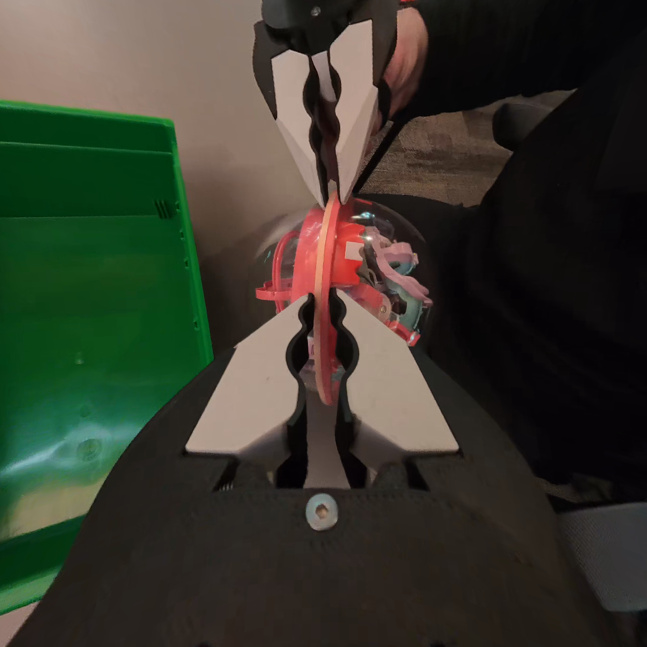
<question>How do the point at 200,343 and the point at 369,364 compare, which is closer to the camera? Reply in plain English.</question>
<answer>The point at 369,364, it seems.</answer>
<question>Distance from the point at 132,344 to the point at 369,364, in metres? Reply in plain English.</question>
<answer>Roughly 0.242 meters in a straight line.</answer>
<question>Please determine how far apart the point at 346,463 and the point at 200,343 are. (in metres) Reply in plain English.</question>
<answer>Roughly 0.189 meters.</answer>
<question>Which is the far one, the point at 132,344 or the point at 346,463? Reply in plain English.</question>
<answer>The point at 346,463, by depth.</answer>
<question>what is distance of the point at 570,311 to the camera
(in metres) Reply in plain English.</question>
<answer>It's roughly 0.261 meters from the lens.</answer>
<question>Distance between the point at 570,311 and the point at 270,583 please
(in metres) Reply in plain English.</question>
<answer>About 0.333 meters, straight-line.</answer>
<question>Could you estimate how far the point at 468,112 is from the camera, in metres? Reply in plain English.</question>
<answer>1.617 meters.</answer>
